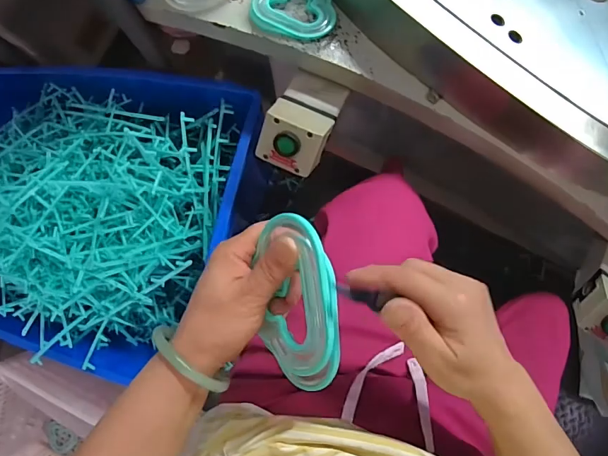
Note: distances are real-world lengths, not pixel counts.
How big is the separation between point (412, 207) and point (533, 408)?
1.105 feet

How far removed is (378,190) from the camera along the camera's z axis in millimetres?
570

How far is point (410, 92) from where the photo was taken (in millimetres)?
534

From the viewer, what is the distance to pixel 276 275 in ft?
0.976

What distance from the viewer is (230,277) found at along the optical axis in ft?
1.023

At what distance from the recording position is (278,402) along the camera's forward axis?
39.5cm

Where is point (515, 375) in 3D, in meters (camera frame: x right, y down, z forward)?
(0.162, 0.104, 0.285)

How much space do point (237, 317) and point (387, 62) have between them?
40.0 cm

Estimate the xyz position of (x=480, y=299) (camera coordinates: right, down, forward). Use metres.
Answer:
(0.126, 0.047, 0.287)

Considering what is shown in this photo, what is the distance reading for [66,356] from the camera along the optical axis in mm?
653

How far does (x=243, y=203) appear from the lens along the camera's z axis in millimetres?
947

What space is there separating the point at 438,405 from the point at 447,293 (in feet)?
0.715

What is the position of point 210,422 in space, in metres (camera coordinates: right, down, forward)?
(-0.095, 0.198, 0.406)

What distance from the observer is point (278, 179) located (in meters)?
1.048

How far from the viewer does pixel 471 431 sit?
0.406 m
